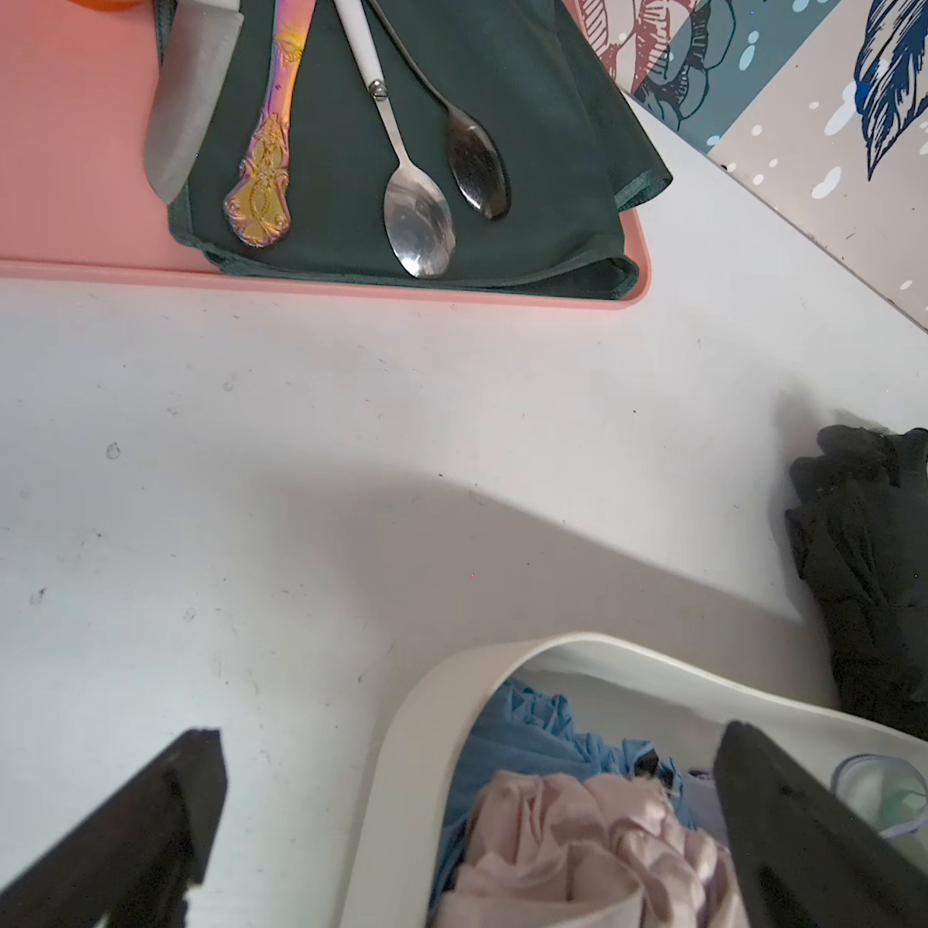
<question>From fingertips to the green cloth seen at (504, 52), what's the distance (centimeters)?</question>
<answer>34.3 cm</answer>
